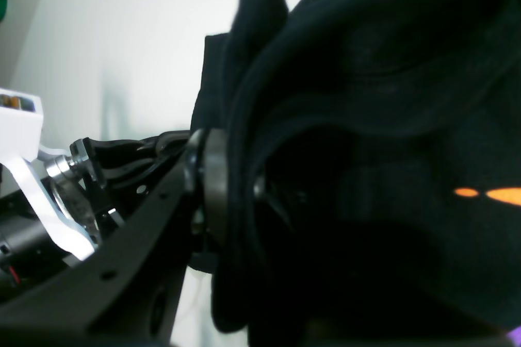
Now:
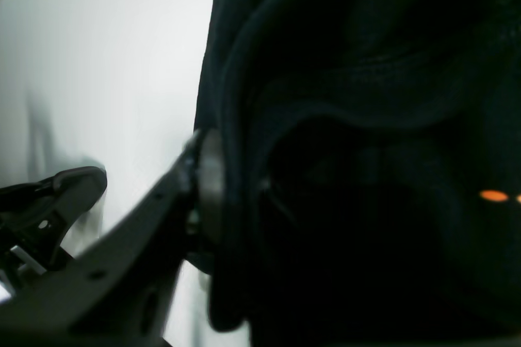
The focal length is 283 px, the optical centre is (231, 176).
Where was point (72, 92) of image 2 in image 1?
[87, 125]
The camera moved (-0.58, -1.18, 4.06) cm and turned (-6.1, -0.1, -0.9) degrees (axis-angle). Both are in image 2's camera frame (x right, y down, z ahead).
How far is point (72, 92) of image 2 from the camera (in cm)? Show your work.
Same point in image 1: (87, 125)
Lens distortion: small
Corrected for the turn = (87, 125) rotated by (6.1, 0.1, 0.9) degrees = (85, 91)
Disparity in x = 85 − 72 = 13 px
Pixels from centre = 85 − 231 = -146 px
Depth = (focal length × move right − pixels from centre × move ahead) / disparity = (283 × (-0.58) − (-146) × 4.06) / 13 = (-164.14 − (-592.76)) / 13 = 428.62 / 13 = 33.0 cm
